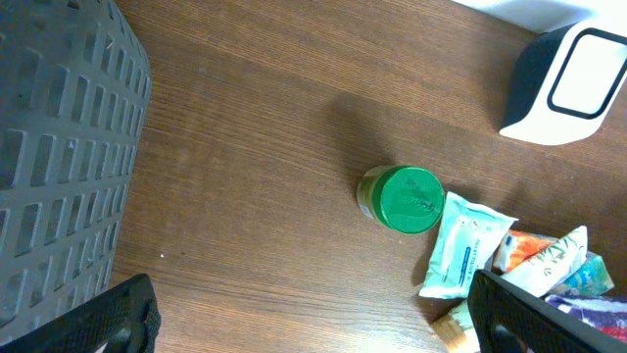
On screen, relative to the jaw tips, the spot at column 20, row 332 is lower.
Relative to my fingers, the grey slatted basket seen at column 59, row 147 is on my left.
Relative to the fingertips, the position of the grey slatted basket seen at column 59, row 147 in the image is higher.
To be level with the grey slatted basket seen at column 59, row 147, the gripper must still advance 10 centimetres.
